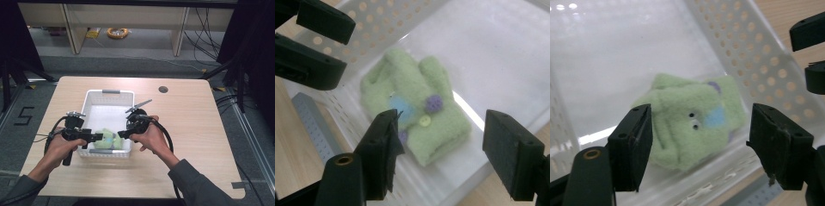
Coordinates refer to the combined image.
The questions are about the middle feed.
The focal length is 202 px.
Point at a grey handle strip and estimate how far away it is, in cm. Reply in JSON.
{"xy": [314, 125], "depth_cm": 15.2}
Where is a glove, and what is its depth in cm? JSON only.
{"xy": [421, 101], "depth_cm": 17.2}
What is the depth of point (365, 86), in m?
0.202
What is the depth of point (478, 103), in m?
0.218
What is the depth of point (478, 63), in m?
0.236
